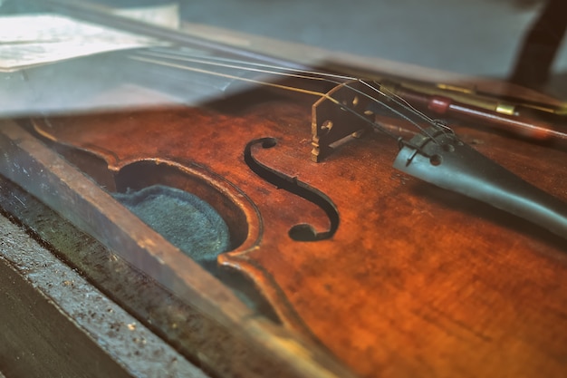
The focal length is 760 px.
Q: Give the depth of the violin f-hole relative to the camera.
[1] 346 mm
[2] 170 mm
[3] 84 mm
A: [1]
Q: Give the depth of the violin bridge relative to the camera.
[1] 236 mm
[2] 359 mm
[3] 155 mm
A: [2]
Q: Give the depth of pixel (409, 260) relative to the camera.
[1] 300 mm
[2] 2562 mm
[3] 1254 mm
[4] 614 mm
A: [1]
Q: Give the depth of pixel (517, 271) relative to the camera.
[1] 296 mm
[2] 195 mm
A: [1]
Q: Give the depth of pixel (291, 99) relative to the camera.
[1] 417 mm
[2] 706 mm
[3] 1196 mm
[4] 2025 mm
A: [1]
